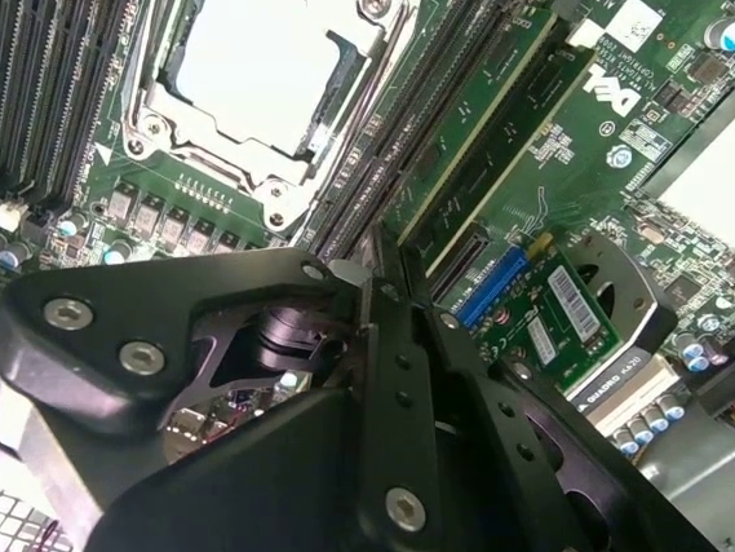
Is the surface at (565, 376) more than 30 centimetres from where the picture was taken?
Options: No | Yes
-> No
Distance of the surface at (572, 464) from the lens?
Options: 10.3 centimetres | 20.3 centimetres | 5.3 centimetres | 2.7 centimetres
-> 10.3 centimetres
How do the surface at (283, 21) and the surface at (671, 283) compare, which is closer to the camera?
Options: the surface at (671, 283) | the surface at (283, 21)
-> the surface at (283, 21)
Out of the surface at (280, 197) and the surface at (353, 405), which one is the farther away?
Options: the surface at (280, 197) | the surface at (353, 405)
-> the surface at (280, 197)
How far off is the surface at (147, 202) from whoever took this picture?
Options: 8.8 centimetres | 6.1 centimetres | 12.8 centimetres | 18.7 centimetres
-> 18.7 centimetres
Could you tell me how far apart the surface at (283, 21) and the surface at (353, 405) really are?
Options: 25.7 centimetres | 12.2 centimetres
-> 12.2 centimetres
